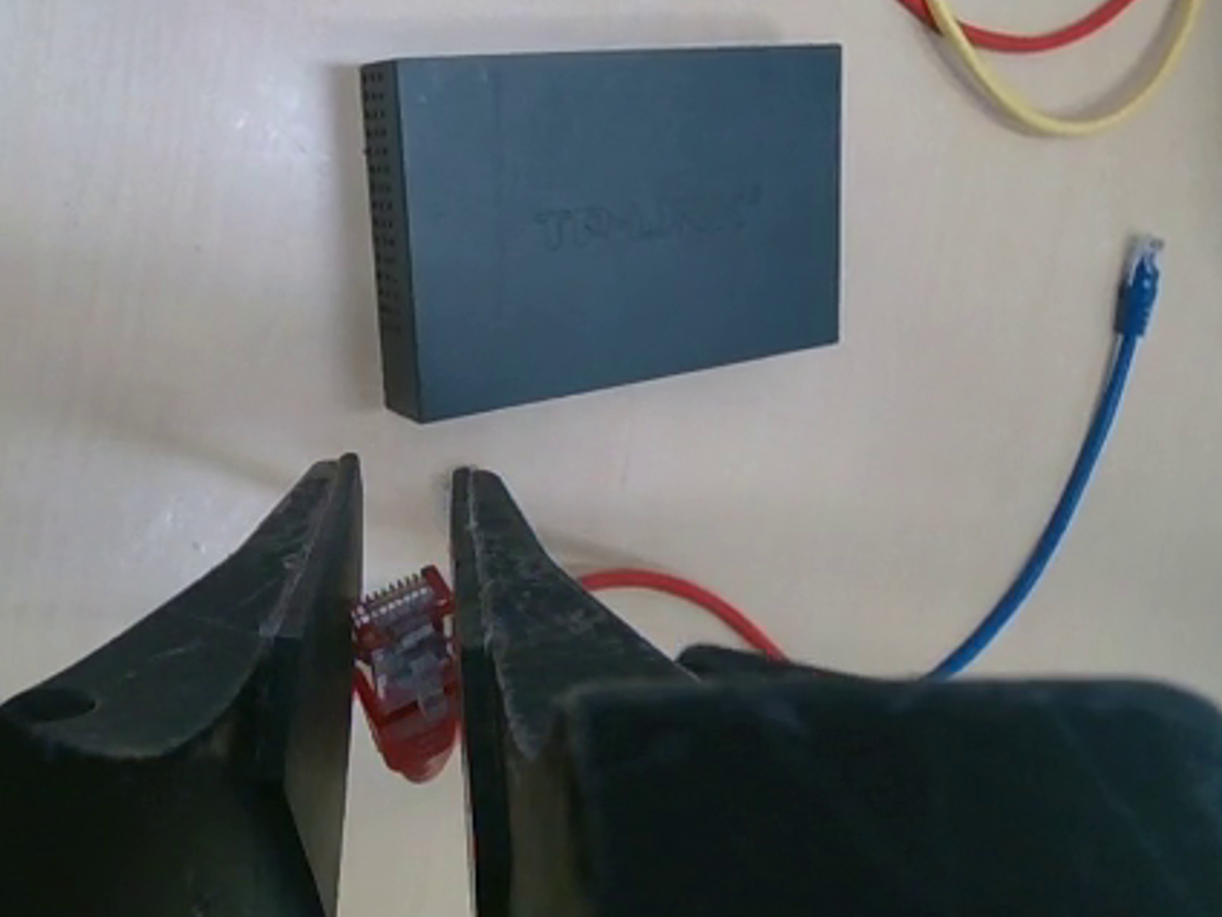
To bring the red plug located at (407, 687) into the middle of the view after focusing on the black TP-LINK switch, should I tell the operator to pan left or right?
left
Were this image turned on its side counterclockwise, would the red plug be shown below or above the black TP-LINK switch?
below
Viewing this photo on a small screen that starts at the top and scrolls down, which of the red plug or the black TP-LINK switch comes into view first?
the black TP-LINK switch
